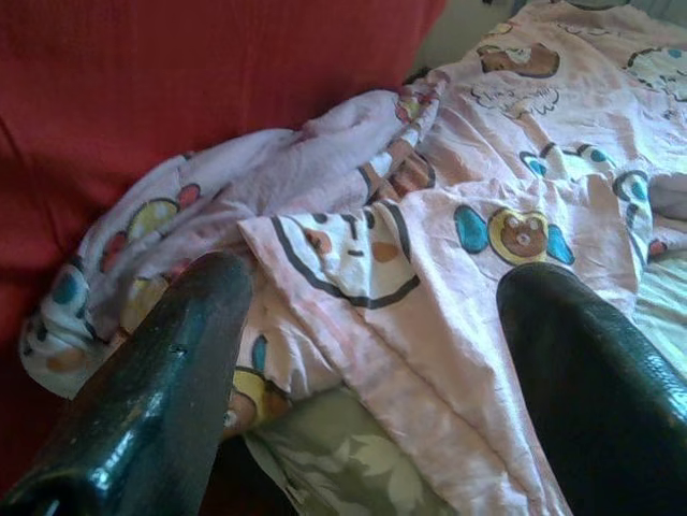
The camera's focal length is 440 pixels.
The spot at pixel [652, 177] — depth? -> 45.6 centimetres.
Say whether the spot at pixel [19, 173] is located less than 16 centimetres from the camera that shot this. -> Nope.
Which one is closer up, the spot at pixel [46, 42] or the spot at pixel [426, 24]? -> The spot at pixel [46, 42].
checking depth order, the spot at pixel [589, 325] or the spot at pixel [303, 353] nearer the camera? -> The spot at pixel [589, 325].
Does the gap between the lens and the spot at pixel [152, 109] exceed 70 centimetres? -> Nope.
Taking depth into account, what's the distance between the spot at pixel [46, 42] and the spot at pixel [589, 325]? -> 32.2 centimetres.
